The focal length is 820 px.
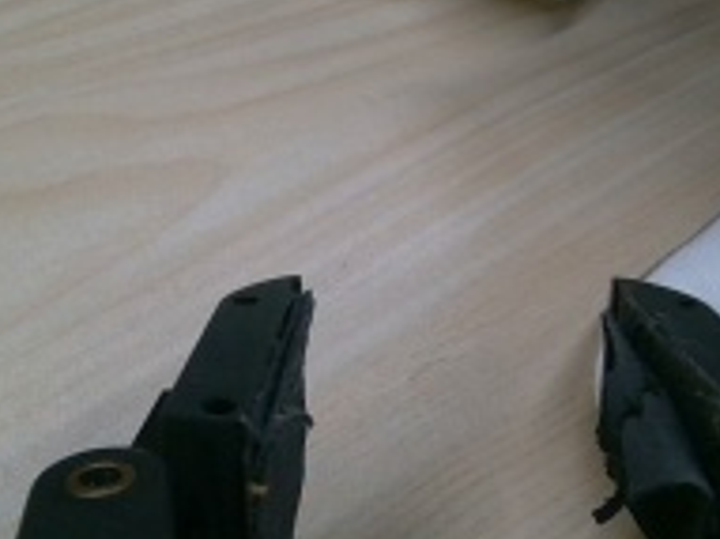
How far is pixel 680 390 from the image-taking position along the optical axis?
86mm

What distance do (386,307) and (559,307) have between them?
0.036 meters

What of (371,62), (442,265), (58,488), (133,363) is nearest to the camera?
(58,488)

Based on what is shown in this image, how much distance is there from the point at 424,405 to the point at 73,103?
0.096 m

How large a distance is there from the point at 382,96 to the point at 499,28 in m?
0.044

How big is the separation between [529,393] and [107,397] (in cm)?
7.6

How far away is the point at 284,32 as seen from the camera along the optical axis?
19.7 cm

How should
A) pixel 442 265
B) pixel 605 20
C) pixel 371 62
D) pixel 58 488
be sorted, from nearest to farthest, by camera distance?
pixel 58 488 → pixel 442 265 → pixel 371 62 → pixel 605 20

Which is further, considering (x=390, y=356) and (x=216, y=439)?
(x=390, y=356)

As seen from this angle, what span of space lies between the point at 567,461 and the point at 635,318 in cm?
5.4

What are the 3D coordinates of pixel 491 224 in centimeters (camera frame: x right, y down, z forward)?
(2.8, -0.9, 17.5)

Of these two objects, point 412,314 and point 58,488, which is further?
point 412,314

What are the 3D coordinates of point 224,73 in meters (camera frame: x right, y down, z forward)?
(-0.030, -0.044, 0.186)

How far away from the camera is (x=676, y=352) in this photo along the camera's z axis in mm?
86

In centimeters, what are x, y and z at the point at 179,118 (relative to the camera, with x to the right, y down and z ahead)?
(-3.8, -3.2, 17.6)

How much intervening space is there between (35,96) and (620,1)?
0.156 m

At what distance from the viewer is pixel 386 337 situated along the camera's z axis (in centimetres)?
15.4

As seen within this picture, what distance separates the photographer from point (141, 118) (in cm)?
17.4

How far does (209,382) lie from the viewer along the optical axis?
77 mm

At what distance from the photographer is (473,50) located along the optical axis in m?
0.207

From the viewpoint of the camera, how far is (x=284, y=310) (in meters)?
0.092

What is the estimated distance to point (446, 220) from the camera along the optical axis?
17.3cm

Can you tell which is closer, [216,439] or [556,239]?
[216,439]
